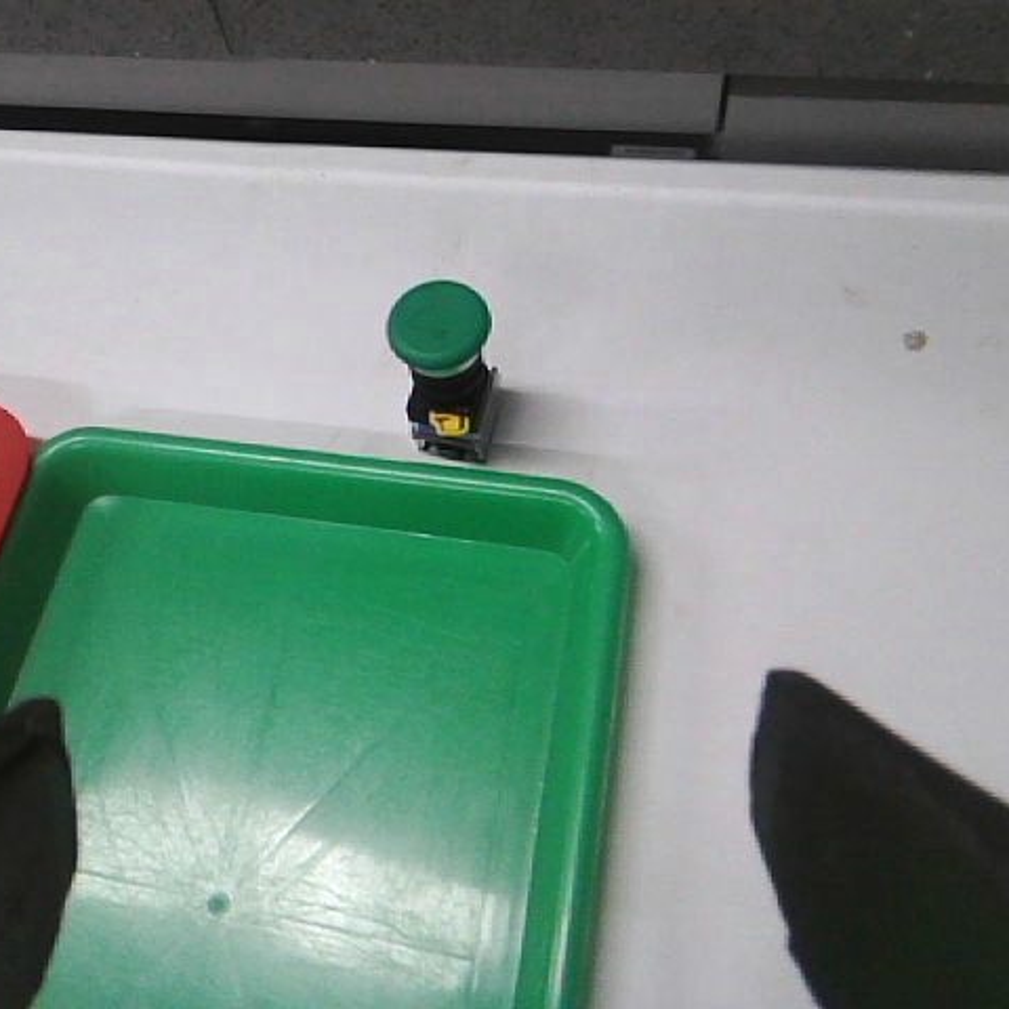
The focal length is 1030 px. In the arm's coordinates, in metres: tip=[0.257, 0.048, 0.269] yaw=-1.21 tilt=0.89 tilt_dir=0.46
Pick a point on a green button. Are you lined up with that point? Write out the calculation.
Green button: pixel (438, 320)
Spot straight below the gripper: (532, 967)
Gap right in the picture: about -0.014 m
Gap up in the picture: about 0.205 m
Picture right, in the arm's axes = (cos(yaw), sin(yaw)) = (cos(-1.21), sin(-1.21)) = (0.353, -0.936)
Picture up, in the arm's axes = (-sin(yaw), cos(yaw)) = (0.936, 0.353)
Move = gap right * picture right + gap up * picture up = -0.014 * (0.353, -0.936) + 0.205 * (0.936, 0.353) = (0.187, 0.085) m
Target = tip + move = (0.257, 0.048) + (0.187, 0.085) = (0.444, 0.133) m
Distance to move = sqrt(0.187^2 + 0.085^2) = 0.205 m
Lined up (within 0.02 m)? 0.205 >= 0.02, so no
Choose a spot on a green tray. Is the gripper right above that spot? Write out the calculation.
Green tray: pixel (331, 671)
Spot straight below the gripper: (532, 967)
Gap right in the picture: about -0.069 m
Gap up in the picture: about 0.104 m
Picture right, in the arm's axes = (cos(yaw), sin(yaw)) = (cos(-1.21), sin(-1.21)) = (0.353, -0.936)
Picture up, in the arm's axes = (-sin(yaw), cos(yaw)) = (0.936, 0.353)
Move = gap right * picture right + gap up * picture up = -0.069 * (0.353, -0.936) + 0.104 * (0.936, 0.353) = (0.073, 0.101) m
Target = tip + move = (0.257, 0.048) + (0.073, 0.101) = (0.330, 0.149) m
Distance to move = sqrt(0.073^2 + 0.101^2) = 0.125 m
Lined up (within 0.02 m)? 0.125 >= 0.02, so no
